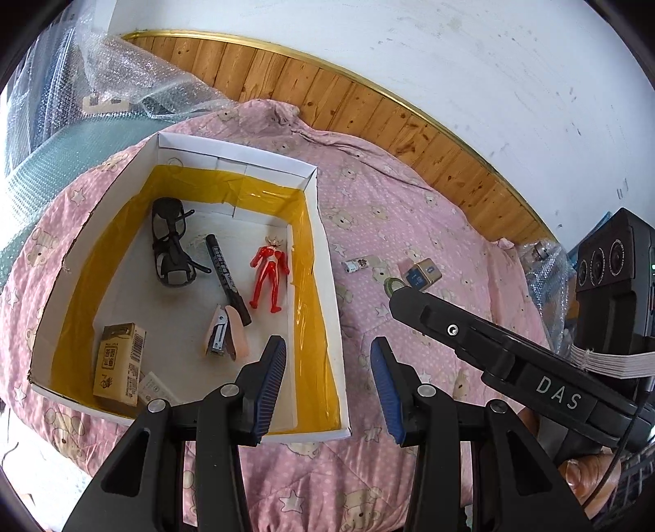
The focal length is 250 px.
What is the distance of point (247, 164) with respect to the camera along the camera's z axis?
28.9 centimetres

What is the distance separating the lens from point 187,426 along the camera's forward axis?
0.061 meters

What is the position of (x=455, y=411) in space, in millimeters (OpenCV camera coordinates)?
(40, 42, 64)

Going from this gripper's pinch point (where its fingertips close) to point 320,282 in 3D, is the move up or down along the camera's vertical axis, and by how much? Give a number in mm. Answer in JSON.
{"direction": "up", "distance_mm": 30}

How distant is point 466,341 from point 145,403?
0.829ft

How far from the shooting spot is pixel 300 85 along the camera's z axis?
521 millimetres

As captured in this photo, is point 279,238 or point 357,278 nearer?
point 279,238

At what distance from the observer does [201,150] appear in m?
0.259

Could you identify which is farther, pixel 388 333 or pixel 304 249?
pixel 388 333

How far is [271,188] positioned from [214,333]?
0.205m

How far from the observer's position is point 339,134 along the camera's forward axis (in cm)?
61.8

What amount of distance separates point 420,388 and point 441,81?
729 mm

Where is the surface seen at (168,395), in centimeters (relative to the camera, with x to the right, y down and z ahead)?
(-14.7, 11.0, 18.0)

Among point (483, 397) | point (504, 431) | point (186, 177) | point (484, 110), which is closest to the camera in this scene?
point (504, 431)

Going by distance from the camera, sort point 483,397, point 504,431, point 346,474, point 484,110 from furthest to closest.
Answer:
point 484,110, point 483,397, point 346,474, point 504,431

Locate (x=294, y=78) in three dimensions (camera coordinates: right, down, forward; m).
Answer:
(-0.087, -0.522, 0.506)

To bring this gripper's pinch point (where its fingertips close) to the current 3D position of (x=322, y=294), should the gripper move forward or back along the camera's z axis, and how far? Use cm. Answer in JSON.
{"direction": "forward", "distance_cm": 8.9}

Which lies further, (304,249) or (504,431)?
(304,249)

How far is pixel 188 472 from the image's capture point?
6.14 inches

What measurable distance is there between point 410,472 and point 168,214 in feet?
1.521

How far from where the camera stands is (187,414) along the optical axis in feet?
0.212

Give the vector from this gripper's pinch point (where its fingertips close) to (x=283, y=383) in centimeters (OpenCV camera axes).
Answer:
(-4.8, 8.2, 12.8)

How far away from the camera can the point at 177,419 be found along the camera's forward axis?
6.2cm

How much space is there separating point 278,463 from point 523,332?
744 mm

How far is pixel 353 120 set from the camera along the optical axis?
592 millimetres

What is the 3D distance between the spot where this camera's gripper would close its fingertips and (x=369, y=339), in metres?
0.225

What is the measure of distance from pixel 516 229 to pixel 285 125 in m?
0.899
